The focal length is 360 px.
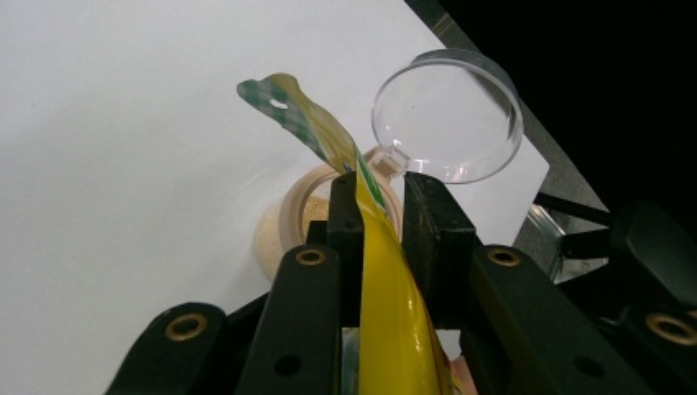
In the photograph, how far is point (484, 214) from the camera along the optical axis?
38.7 cm

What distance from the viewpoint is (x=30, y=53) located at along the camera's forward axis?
24.1 cm

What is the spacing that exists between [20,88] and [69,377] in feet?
0.617

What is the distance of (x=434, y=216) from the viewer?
0.085 metres

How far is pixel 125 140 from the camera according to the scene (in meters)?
0.254

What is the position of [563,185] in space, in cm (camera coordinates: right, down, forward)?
(93.3, -5.5, 154.4)

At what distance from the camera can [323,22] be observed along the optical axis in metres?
0.355

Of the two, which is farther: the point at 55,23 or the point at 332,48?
the point at 332,48

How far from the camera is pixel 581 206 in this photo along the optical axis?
4.306ft

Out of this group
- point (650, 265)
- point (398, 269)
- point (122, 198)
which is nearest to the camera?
point (398, 269)

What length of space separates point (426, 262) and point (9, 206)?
0.263 metres

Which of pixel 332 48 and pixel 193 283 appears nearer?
pixel 193 283

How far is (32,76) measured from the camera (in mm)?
238

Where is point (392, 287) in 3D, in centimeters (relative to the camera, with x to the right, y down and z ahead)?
(0.9, 1.9, 7.8)

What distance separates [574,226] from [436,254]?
170.5 centimetres

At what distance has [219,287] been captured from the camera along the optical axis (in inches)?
10.19

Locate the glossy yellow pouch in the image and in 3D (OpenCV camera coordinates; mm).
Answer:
(387, 303), at (8, 22, 75)

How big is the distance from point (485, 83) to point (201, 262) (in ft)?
0.715
